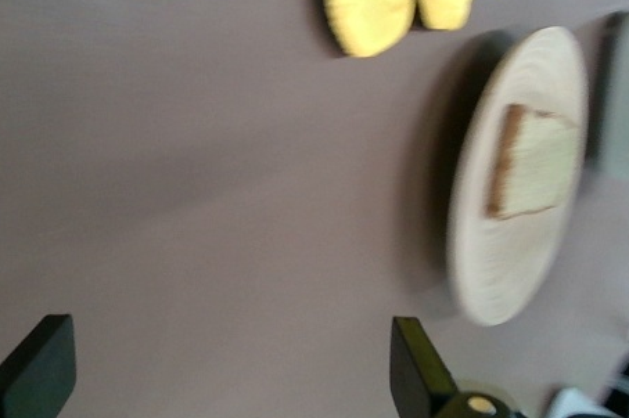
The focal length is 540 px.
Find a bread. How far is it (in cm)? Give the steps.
Position in the image: (536, 154)
Edge pixels: (524, 213), (547, 110)
Size in the image = sqrt((547 - 524)^2 + (213 - 110)^2) = 106 px
Physical size ≈ 11.2 cm
Distance = focal length * physical size / size in the image = 540 * 11.2 / 106 = 57.1 cm
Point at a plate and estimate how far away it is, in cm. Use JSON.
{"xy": [500, 260], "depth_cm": 55.7}
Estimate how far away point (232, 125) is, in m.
0.303
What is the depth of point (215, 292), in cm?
31.7
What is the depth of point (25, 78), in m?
0.220
